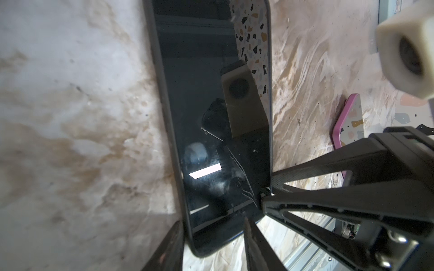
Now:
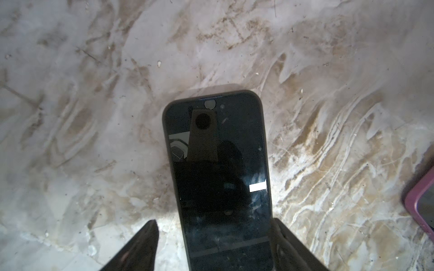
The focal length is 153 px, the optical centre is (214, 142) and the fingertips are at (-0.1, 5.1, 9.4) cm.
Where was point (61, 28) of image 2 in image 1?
out of view
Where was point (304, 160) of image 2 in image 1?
[287, 95]
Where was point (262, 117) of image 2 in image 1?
[270, 33]
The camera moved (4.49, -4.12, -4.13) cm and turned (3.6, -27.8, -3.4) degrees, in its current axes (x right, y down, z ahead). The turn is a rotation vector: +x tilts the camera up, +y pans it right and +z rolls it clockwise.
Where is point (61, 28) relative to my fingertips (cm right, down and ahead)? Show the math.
Match in image 1: out of view, so can't triangulate
Depth by eye ≈ 10.8 cm
Right of the camera ≈ -10.8 cm
Down from the camera ≈ -7.5 cm
From the fingertips = (right, down, depth) − fingertips = (-10.8, -7.5, 10.8) − (-0.1, 5.1, 9.4) = (-10.7, -12.6, 1.4) cm
Is that point where the fingertips would close? no
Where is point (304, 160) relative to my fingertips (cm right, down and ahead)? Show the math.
Match in image 1: (287, 95)
Lens distortion: small
Without the rotation = (287, 95) rotated by (-3.6, 27.8, 3.4) degrees = (420, 94)
Disparity in x = 420 − 304 = 116 px
Pixels from centre = 420 − 214 = 206 px
Depth = (focal length × move right − pixels from centre × move ahead) ÷ disparity = (153 × 4.49 − 206 × (-4.13)) ÷ 116 = (686.97 − (-850.78)) ÷ 116 = 1537.75 ÷ 116 = 13.3 cm
Right of the camera = (x − centre x) × depth ÷ focal length = (304 − 214) × 13.3 ÷ 153 = 7.8 cm
Down from the camera = (y − centre y) × depth ÷ focal length = (160 − 142) × 13.3 ÷ 153 = 1.6 cm
From the fingertips = (right, down, depth) − fingertips = (7.8, 1.6, 13.3) − (-0.1, 5.1, 9.4) = (7.9, -3.5, 3.9) cm
Is that point where the fingertips would close? no
